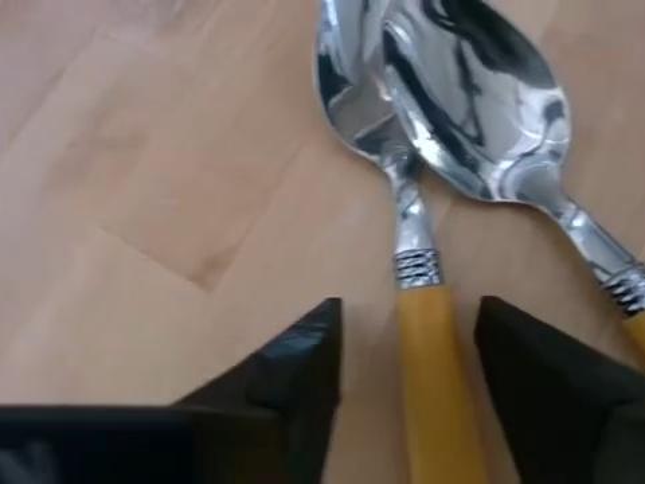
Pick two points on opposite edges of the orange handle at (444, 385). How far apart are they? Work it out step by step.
True size ≈ 1.2 cm
Edge pixels: (405, 391), (467, 383)
Size in pixels = √((467 - 405)² + (391 - 383)²) = 63 px
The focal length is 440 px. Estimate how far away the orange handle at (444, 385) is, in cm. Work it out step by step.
Depth = focal length × true size / size in pixels = 440 × 1.2 / 63 = 8.4 cm
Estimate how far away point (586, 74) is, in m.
0.10
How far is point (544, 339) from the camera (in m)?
0.08
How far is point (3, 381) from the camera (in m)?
0.11
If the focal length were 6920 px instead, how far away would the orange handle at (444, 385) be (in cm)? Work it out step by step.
Depth = focal length × true size / size in pixels = 6920 × 1.2 / 63 = 131.8 cm
